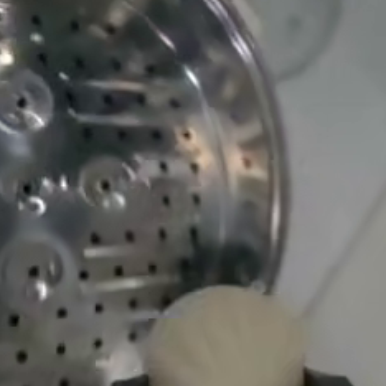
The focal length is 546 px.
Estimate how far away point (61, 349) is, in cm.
34.7
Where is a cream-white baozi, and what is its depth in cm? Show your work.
Location: (226, 355)
Opposite edges: (144, 361), (304, 361)
Size in the image = 304 - 144 = 160 px
Physical size ≈ 6.6 cm
Depth = focal length × physical size / size in the image = 546 × 6.6 / 160 = 22.5 cm
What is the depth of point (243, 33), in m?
0.329
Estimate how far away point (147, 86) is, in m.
0.367
